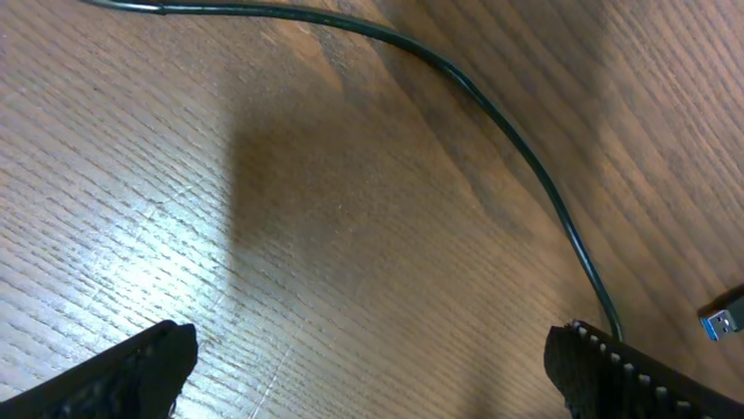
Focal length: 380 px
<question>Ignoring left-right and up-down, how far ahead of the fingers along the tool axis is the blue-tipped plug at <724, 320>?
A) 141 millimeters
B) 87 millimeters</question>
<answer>B)</answer>
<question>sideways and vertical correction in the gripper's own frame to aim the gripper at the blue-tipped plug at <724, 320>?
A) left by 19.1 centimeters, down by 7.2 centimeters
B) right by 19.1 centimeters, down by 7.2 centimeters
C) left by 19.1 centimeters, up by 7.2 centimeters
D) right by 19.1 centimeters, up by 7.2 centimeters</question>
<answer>B)</answer>
